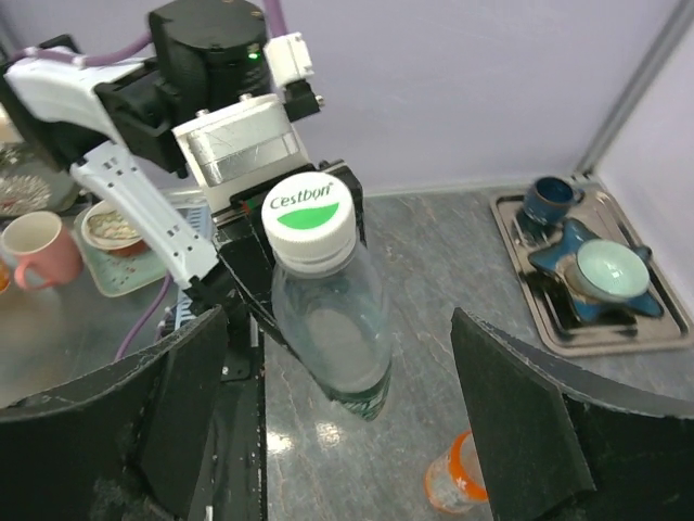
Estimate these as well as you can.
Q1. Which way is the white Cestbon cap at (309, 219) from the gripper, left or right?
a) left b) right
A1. a

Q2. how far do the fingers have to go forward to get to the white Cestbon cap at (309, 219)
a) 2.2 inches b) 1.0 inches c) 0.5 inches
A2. b

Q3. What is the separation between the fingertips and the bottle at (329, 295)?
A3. 0.9 inches

